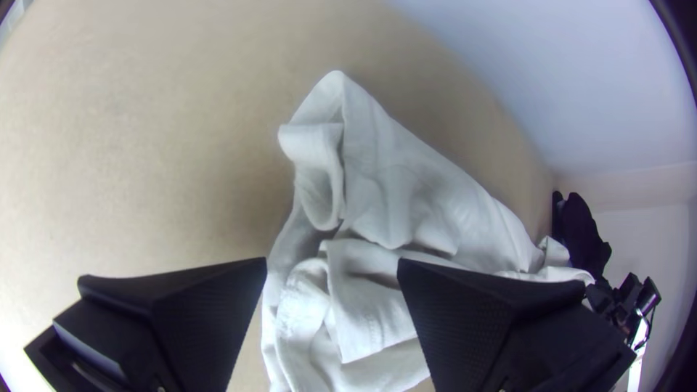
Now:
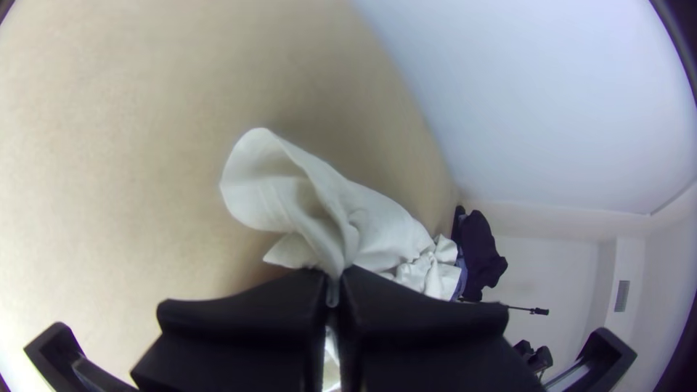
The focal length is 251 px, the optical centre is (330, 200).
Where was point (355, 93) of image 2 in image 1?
[400, 86]
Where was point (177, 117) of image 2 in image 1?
[160, 176]
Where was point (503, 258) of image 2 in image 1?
[607, 244]
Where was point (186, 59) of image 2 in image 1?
[158, 108]
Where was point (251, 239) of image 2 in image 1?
hidden
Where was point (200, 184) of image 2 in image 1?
[202, 246]
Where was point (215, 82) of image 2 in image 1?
[198, 123]
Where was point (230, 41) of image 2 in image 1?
[207, 71]
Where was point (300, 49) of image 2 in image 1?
[306, 51]
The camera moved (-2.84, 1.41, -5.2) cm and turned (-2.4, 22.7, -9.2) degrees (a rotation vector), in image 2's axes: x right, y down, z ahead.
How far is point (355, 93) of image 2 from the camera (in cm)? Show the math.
Same point in image 1: (400, 86)
Lens distortion: too large to triangulate
Estimated depth ≈ 24.5 cm
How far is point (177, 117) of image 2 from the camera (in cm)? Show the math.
Same point in image 1: (160, 176)
Lens distortion: too large to triangulate
Estimated depth ≈ 11.3 cm
